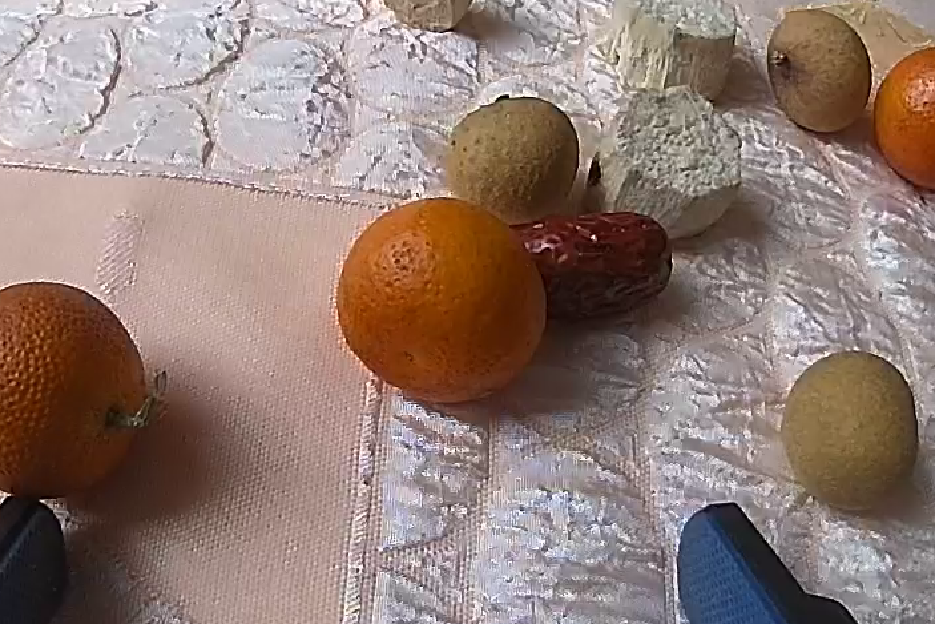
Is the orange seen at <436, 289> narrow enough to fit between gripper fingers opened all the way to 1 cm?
Nope
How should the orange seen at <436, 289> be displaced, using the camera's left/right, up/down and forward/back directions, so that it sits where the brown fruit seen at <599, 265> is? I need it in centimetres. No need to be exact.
Right: 3 cm, then up: 0 cm, then forward: 2 cm
